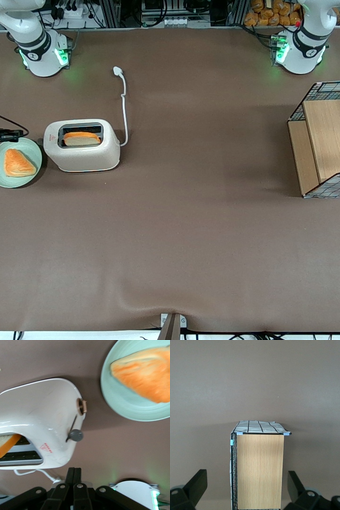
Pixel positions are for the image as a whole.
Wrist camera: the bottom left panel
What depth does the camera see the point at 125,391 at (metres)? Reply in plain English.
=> From where the picture was taken, the point at 125,391 is about 0.305 m away.
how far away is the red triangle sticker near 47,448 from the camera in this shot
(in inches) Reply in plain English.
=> The red triangle sticker near 47,448 lies at roughly 8.8 in from the camera.
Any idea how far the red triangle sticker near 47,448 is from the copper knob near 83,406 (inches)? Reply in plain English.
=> Going straight from the red triangle sticker near 47,448 to the copper knob near 83,406 covers 4.9 in.
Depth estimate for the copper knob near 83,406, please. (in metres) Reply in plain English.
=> Relative to the camera, the copper knob near 83,406 sits at a depth of 0.300 m.
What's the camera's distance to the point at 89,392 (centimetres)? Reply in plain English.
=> The camera sees the point at 89,392 at a depth of 32.6 cm.
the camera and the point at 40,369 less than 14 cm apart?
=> No
